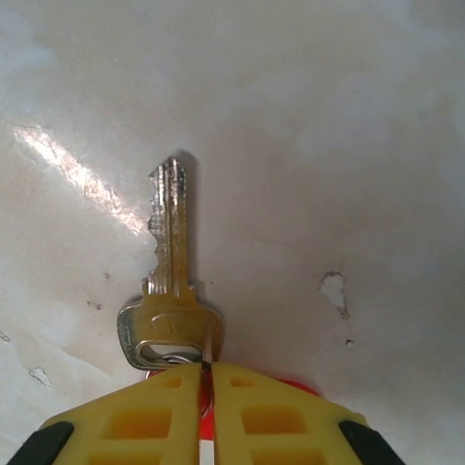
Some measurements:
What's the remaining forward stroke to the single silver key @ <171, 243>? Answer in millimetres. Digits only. 5
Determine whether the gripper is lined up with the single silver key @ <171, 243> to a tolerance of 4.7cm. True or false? true
